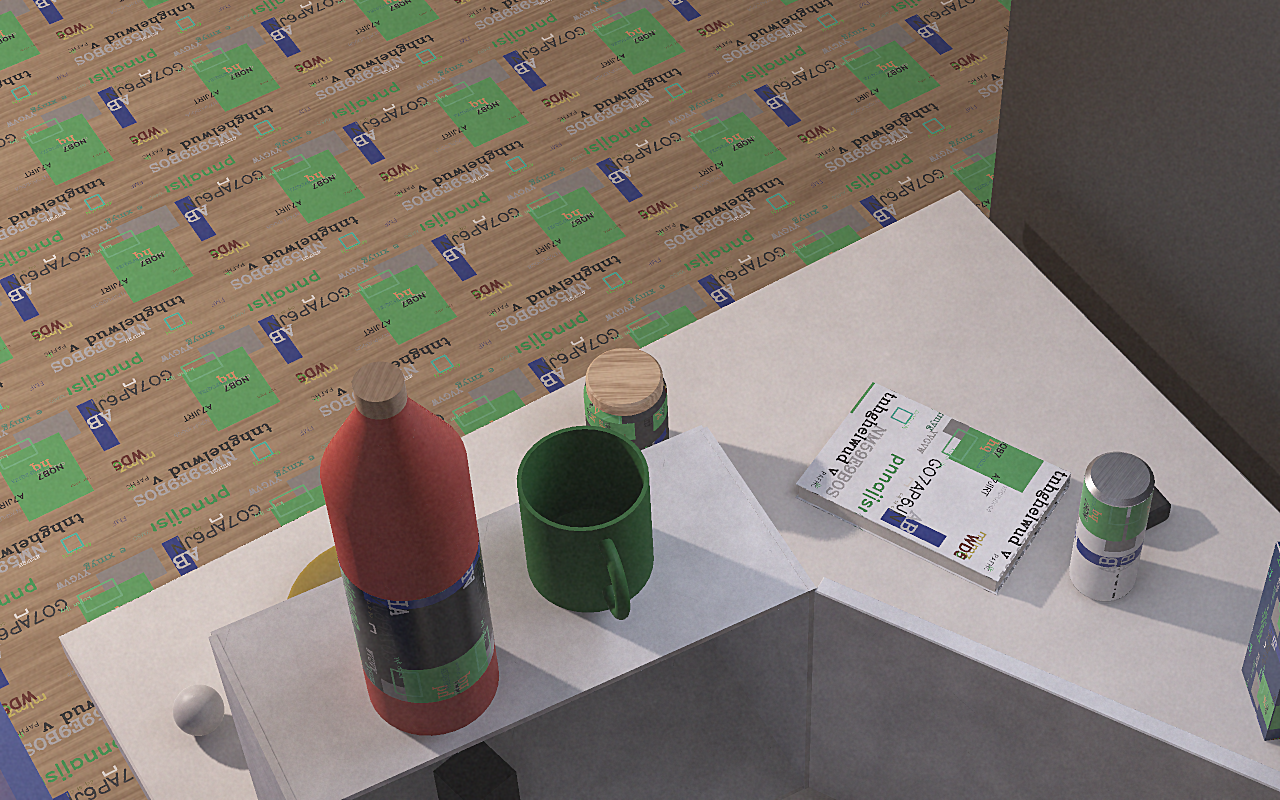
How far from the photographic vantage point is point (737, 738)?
1936mm

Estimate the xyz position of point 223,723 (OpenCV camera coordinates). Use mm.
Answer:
(-326, 253, 1969)

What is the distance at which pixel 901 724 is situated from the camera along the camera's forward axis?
1.776 meters

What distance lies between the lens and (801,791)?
75.25 inches

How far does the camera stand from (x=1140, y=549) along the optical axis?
6.472 feet

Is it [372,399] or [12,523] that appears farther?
[12,523]

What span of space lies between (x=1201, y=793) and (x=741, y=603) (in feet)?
1.072

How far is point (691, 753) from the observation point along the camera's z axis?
6.330 ft

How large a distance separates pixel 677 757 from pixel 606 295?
1.310m

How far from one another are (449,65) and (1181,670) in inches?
69.45

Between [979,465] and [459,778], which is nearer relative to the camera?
[459,778]

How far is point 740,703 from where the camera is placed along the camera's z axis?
6.418ft

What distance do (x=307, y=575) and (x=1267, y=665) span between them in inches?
29.74

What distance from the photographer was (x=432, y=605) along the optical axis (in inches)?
60.48

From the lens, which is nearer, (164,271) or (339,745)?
(339,745)

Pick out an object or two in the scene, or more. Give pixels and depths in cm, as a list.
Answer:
- mug (586, 495): 174.2 cm
- book (934, 487): 206.4 cm

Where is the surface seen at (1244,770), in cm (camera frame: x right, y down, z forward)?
(38.6, 23.7, 160.8)

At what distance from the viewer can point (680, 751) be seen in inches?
76.02
